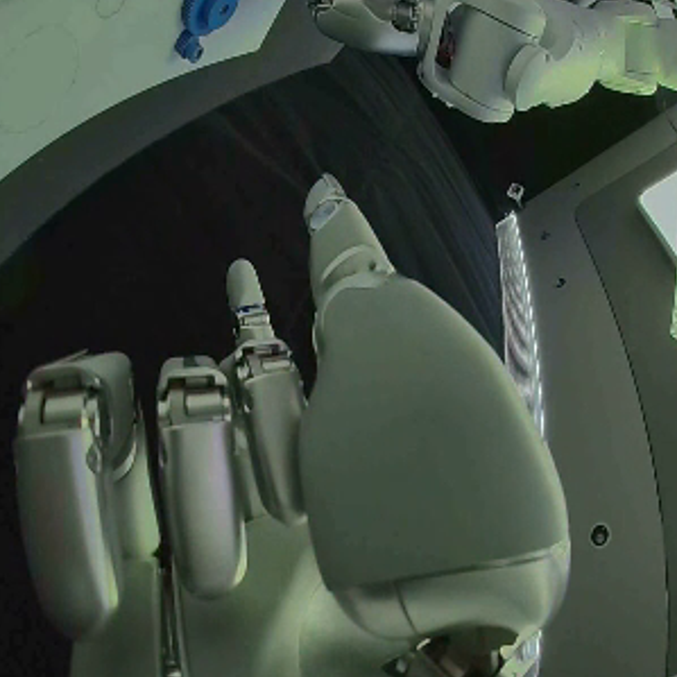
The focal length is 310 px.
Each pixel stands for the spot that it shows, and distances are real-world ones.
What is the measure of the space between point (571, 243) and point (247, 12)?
2219mm

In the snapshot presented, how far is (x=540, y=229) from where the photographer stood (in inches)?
80.40

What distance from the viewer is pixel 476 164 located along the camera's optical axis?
241.2 centimetres

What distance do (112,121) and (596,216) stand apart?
2.45 meters

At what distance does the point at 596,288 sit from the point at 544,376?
531mm

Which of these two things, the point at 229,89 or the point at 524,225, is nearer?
the point at 229,89

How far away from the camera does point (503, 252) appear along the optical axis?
231.8cm

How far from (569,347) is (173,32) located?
1849 millimetres

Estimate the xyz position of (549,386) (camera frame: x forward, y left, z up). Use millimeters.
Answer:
(1387, -1105, -205)

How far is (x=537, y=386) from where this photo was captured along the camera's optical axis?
144.9cm

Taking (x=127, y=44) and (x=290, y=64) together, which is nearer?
(x=127, y=44)

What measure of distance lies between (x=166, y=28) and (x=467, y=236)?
2081mm

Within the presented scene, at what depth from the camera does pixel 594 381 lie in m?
1.18

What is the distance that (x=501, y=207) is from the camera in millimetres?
2537

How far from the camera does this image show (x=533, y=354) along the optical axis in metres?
1.57

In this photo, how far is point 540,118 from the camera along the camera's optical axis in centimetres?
191.4

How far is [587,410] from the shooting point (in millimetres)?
1144

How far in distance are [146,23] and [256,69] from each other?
290 millimetres

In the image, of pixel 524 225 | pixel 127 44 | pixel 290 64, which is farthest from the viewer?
pixel 524 225

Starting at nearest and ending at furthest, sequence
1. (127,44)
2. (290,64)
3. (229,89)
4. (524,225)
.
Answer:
(127,44) < (229,89) < (290,64) < (524,225)

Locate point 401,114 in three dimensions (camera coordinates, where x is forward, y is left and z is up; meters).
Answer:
(1.779, -0.425, 1.174)

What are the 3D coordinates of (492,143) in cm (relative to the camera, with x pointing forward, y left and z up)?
(223.5, -133.3, 132.4)
